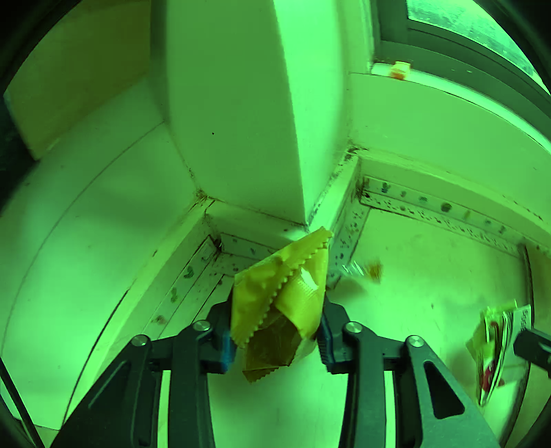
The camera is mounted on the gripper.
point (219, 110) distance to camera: 3.4 inches
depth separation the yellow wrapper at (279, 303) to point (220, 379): 1.4 inches
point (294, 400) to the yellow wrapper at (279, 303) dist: 3.0 inches
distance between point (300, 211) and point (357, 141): 3.9 inches
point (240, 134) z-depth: 3.7 inches
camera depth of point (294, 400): 3.8 inches
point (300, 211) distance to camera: 4.7 inches
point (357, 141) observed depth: 6.4 inches
